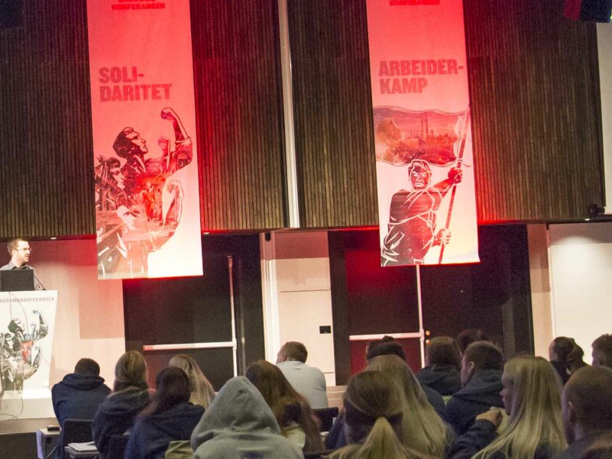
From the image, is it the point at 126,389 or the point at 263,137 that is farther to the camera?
the point at 263,137

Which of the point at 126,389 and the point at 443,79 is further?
the point at 443,79

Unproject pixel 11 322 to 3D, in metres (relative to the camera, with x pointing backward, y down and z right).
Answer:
(-9.96, 0.77, -2.45)

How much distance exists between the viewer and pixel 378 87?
40.2ft

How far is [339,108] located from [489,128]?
152 centimetres

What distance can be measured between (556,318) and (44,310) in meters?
5.57

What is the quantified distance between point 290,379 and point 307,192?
408 cm

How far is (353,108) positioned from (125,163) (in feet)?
7.82

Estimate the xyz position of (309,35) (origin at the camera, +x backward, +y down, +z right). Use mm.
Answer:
(-12319, -1879, -8)

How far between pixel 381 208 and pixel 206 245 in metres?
1.85

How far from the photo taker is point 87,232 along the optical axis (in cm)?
1148

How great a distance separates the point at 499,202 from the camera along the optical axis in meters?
12.6

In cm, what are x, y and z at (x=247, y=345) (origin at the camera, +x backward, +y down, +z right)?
(-1259, 119, -60)

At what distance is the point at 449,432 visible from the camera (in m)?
5.60

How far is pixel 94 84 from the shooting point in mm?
11467

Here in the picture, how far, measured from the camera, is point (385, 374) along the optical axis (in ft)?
13.5

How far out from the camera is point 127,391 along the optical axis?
6.33 meters

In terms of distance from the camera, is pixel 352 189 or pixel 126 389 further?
pixel 352 189

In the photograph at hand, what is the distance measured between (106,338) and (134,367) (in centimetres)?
605

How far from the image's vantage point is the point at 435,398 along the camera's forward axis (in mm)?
6751

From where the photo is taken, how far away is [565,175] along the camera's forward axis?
12.9 m
